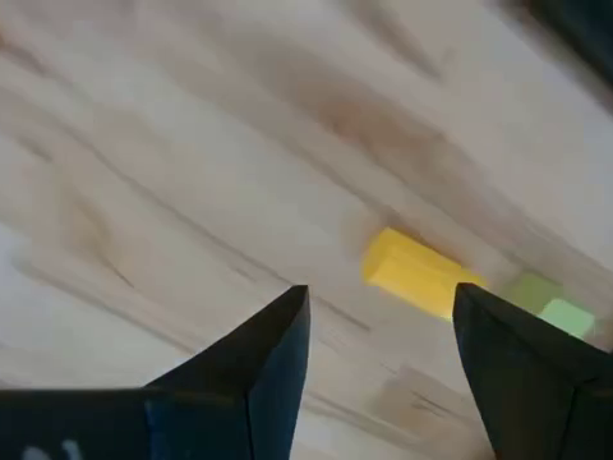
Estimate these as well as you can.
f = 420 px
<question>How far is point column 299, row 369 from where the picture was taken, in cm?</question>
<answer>The estimated depth of point column 299, row 369 from the camera is 9.0 cm.</answer>
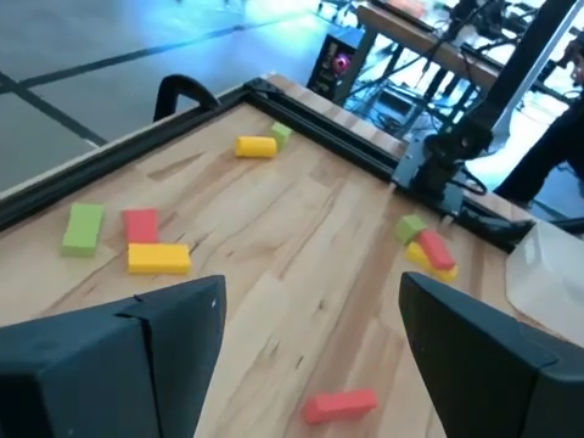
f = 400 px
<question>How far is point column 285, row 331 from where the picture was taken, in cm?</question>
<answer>The estimated depth of point column 285, row 331 from the camera is 40.4 cm.</answer>
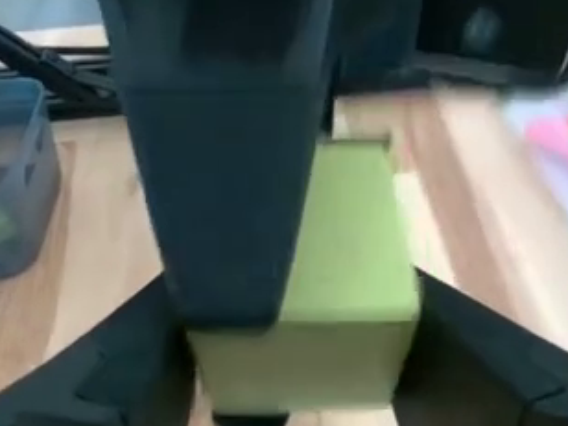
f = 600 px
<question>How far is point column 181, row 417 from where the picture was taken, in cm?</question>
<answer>The estimated depth of point column 181, row 417 from the camera is 8.9 cm.</answer>
